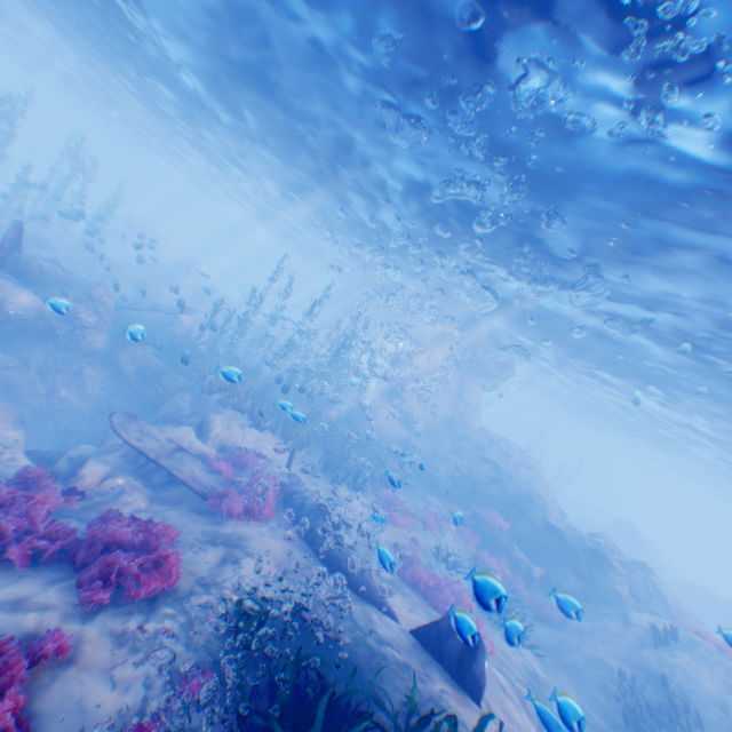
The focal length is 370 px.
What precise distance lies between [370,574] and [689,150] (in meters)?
11.4

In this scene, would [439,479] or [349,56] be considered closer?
[349,56]

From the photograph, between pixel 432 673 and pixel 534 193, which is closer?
pixel 432 673

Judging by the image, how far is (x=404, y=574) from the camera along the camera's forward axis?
1180 cm

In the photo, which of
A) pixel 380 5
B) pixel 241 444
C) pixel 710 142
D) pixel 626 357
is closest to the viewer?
pixel 710 142

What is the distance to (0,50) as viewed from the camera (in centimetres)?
3850

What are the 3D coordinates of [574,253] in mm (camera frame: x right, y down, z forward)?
(7378, -3982, 12938)

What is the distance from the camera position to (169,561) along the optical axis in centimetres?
589

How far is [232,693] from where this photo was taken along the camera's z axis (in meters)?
4.41

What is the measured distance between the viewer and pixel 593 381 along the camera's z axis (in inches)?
1105

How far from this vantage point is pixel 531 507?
20.3 metres

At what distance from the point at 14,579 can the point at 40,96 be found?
79141 millimetres

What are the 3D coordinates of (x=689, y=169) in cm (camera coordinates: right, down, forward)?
(671, -407, 760)

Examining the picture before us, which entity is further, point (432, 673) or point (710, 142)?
point (710, 142)

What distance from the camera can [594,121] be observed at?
307 inches

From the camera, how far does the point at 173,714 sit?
3980mm

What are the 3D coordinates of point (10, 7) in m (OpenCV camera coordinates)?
(-22.23, -22.44, 22.91)

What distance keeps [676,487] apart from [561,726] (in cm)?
7849

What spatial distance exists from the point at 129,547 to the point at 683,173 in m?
12.7

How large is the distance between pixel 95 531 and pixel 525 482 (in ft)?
69.7

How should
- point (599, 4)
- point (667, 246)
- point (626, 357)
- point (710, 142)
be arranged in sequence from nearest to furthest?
point (599, 4) < point (710, 142) < point (667, 246) < point (626, 357)

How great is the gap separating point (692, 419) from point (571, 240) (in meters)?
18.8

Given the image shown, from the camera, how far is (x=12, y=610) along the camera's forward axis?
440 centimetres
